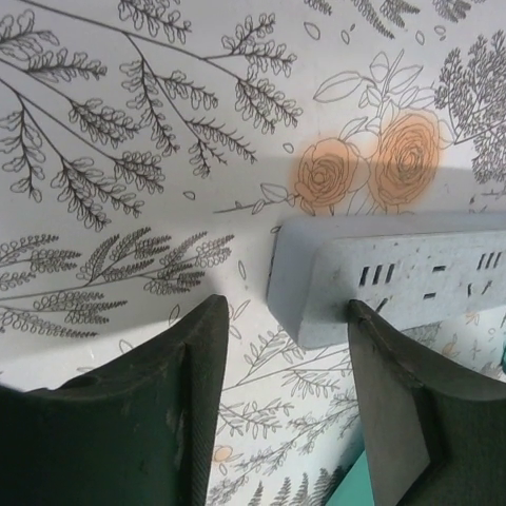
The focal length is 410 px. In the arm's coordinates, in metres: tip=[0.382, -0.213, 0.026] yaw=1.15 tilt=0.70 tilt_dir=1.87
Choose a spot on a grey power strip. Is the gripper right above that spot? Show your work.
Grey power strip: at (424, 265)
Spot straight below the gripper: (286, 305)
Offset right in the picture ≈ 0.056 m
Offset up in the picture ≈ 0.007 m
Picture right, in the arm's axes = (cos(yaw), sin(yaw)) = (cos(1.15), sin(1.15)) = (0.408, 0.913)
Picture up, in the arm's axes = (-sin(yaw), cos(yaw)) = (-0.913, 0.408)
Move = offset right · picture right + offset up · picture up = 0.056 · (0.408, 0.913) + 0.007 · (-0.913, 0.408) = (0.016, 0.054) m
Goal = tip + move = (0.382, -0.213) + (0.016, 0.054) = (0.398, -0.159) m
Distance to move = √(0.016² + 0.054²) = 0.056 m
Lined up (within 0.02 m)? 0.056 ≥ 0.02, so no
